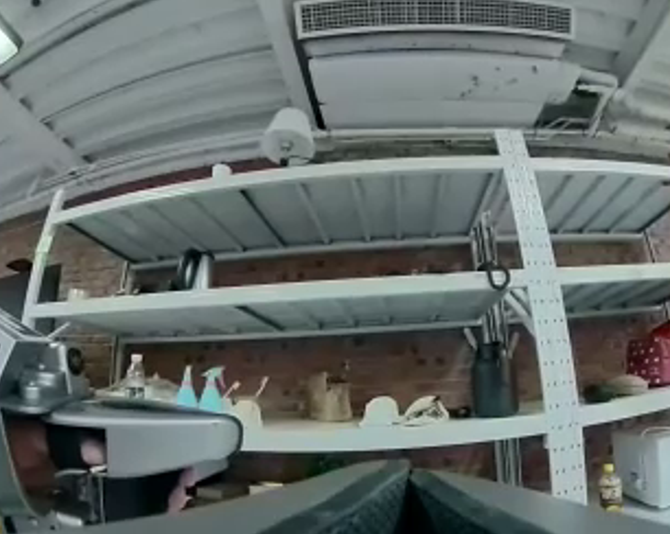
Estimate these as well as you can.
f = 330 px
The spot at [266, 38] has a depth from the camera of one hundred sixty-eight centimetres.
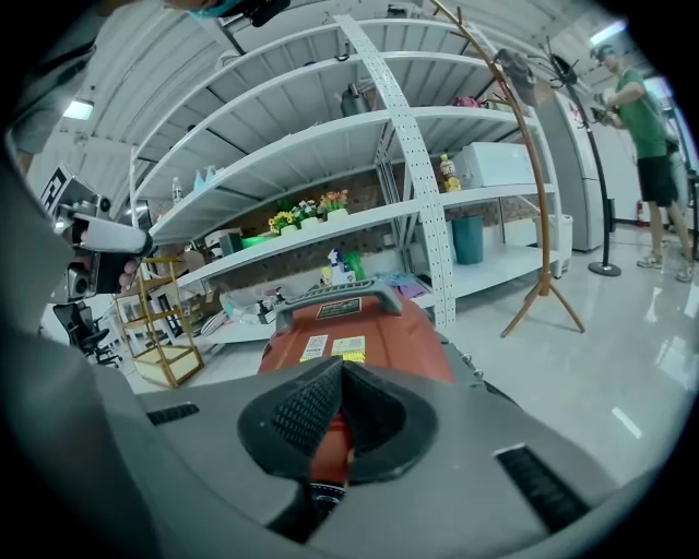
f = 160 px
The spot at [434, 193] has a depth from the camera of fifty-nine centimetres.
